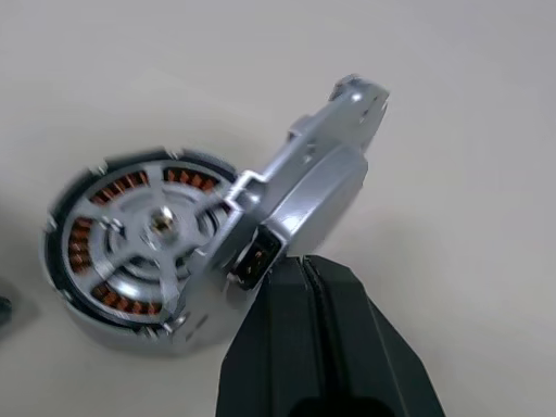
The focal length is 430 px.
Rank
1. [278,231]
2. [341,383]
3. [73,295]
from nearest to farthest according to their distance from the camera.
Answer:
[341,383]
[278,231]
[73,295]

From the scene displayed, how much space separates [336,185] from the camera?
103mm

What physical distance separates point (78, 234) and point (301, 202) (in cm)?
11.3

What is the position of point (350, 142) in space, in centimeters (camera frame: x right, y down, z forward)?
(1.9, -1.7, 11.4)

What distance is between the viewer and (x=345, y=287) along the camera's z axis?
0.247 ft

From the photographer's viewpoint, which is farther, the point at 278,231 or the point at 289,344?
the point at 278,231

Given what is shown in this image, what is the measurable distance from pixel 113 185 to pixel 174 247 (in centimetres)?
4.2

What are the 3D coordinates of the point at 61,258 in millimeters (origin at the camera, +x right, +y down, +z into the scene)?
(-86, 20, 165)

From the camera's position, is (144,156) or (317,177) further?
(144,156)

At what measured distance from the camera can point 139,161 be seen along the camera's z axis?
0.618 ft

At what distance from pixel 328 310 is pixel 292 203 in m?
0.034

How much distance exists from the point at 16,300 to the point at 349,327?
0.554 feet

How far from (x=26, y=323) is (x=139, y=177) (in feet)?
0.256

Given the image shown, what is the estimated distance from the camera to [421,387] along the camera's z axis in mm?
62

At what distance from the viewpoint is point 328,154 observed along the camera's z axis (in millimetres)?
106

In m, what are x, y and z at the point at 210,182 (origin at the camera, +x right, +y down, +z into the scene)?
(-0.030, -0.011, 0.189)

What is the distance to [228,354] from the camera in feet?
0.216

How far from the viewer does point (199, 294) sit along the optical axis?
0.097 m

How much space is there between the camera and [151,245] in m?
0.169

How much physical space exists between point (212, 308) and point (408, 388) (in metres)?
0.056

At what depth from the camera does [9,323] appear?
17.2 cm

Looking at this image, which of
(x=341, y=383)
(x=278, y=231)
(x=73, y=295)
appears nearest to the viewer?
(x=341, y=383)

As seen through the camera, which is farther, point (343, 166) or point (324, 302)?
point (343, 166)
